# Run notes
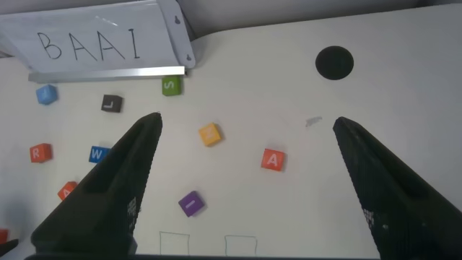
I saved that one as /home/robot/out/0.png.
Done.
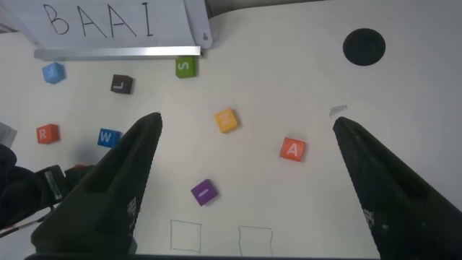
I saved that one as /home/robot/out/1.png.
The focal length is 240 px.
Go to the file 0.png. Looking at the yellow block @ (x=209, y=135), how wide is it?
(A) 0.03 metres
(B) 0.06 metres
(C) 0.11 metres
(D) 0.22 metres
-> A
